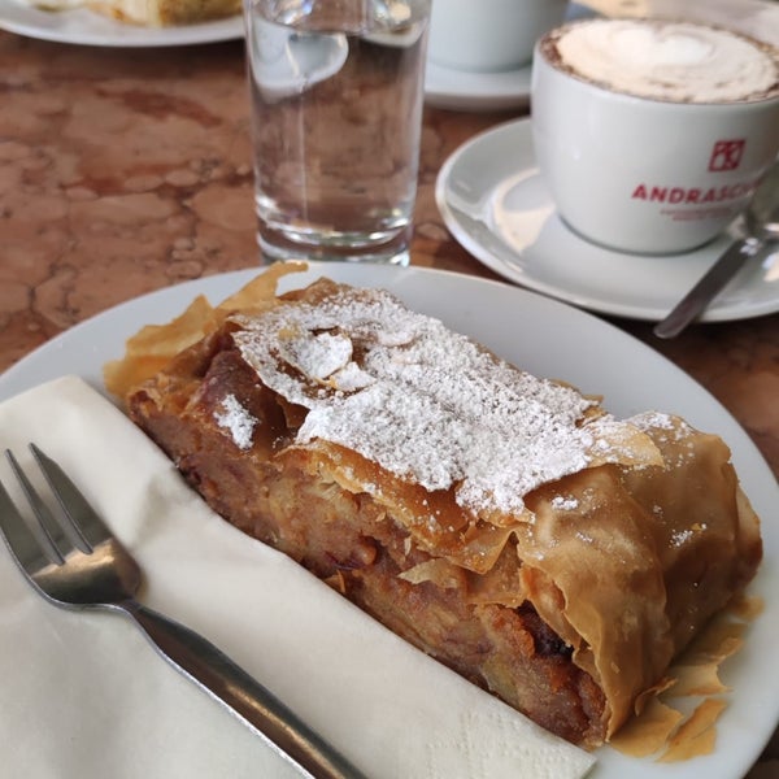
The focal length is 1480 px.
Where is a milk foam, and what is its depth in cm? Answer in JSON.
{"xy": [669, 61], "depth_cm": 46.3}
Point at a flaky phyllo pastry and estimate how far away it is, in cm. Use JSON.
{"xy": [455, 492], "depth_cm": 34.6}
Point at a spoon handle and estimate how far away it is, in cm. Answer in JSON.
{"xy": [708, 287], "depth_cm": 45.4}
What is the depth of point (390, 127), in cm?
45.8
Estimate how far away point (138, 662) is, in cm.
34.0
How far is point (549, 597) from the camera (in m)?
0.33
